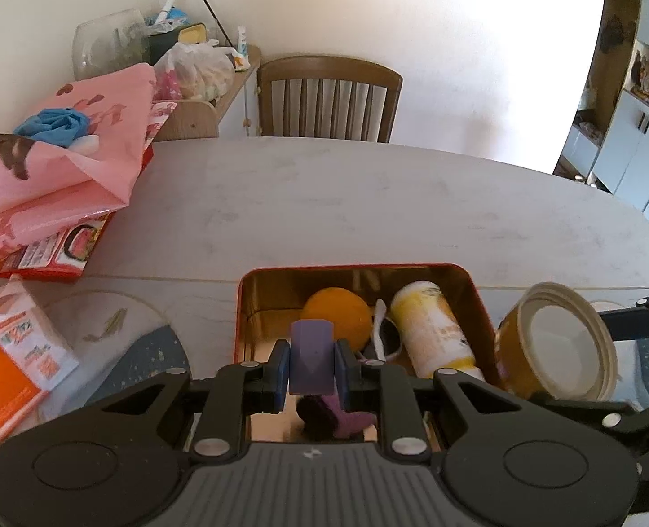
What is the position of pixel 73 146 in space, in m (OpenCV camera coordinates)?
(-0.237, -0.113, 0.240)

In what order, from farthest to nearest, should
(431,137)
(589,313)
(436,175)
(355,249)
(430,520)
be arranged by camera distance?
(431,137) > (436,175) > (355,249) > (589,313) > (430,520)

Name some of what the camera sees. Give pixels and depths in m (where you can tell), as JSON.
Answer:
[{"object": "yellow-white bottle", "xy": [434, 330], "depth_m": 0.229}, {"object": "purple fuzzy toy", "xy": [337, 415]}, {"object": "wooden chair", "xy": [329, 67], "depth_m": 0.919}, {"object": "orange ball", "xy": [337, 317]}, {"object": "purple block", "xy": [312, 355], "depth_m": 0.142}, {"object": "open red tin", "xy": [355, 268], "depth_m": 0.254}]

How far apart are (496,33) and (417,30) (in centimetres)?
29.6

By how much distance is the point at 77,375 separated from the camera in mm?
224

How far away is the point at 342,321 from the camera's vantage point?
22.8 centimetres

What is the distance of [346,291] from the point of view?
0.799 ft

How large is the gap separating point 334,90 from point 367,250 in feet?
2.74

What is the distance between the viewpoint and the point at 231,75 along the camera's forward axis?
626mm

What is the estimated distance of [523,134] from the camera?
113.9 cm

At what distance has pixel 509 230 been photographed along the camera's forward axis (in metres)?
0.41

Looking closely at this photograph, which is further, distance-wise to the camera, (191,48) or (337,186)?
(191,48)

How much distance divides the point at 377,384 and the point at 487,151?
54.20 inches

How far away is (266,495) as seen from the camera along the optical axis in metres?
0.04

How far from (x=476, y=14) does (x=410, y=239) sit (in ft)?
3.30

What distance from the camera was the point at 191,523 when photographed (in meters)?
0.04

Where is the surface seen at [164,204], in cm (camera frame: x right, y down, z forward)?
(-20.4, -7.6, 39.2)

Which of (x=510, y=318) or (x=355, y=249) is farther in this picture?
(x=355, y=249)
